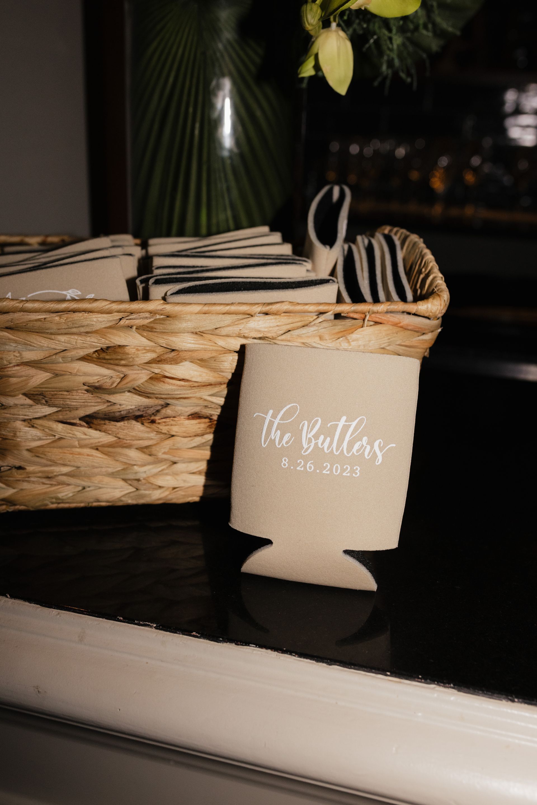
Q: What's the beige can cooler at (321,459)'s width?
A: 9.9 centimeters
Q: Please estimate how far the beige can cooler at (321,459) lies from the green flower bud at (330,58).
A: 25.4 centimeters
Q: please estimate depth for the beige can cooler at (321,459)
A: 42.5 centimeters
